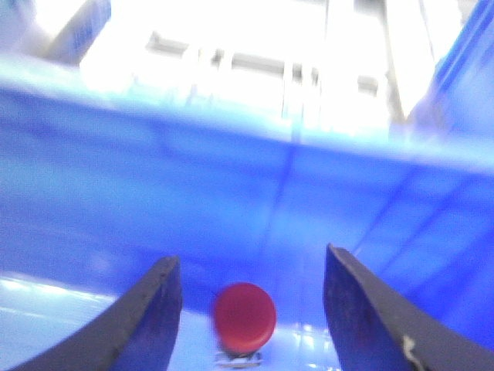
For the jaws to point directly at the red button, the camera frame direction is down.
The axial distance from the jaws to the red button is ten centimetres.
